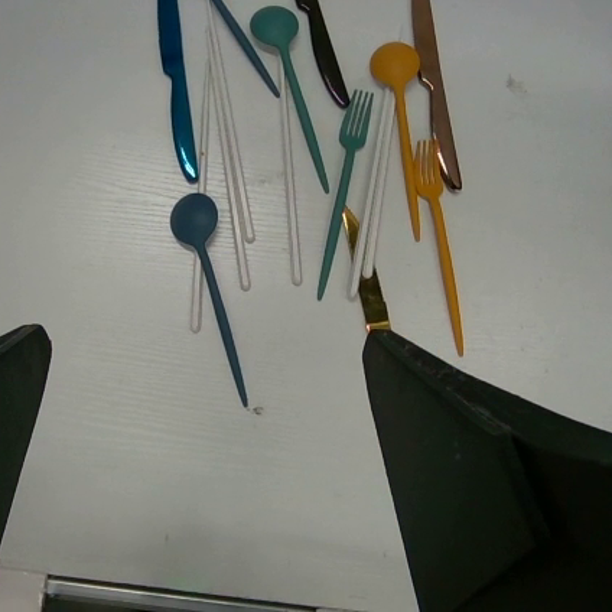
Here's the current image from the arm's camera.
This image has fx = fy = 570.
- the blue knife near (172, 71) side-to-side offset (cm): left: 4.3
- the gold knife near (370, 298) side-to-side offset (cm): right: 11.9
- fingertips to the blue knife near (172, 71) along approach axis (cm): 35.7
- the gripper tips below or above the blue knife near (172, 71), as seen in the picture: below
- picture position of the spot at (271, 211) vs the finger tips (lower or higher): higher
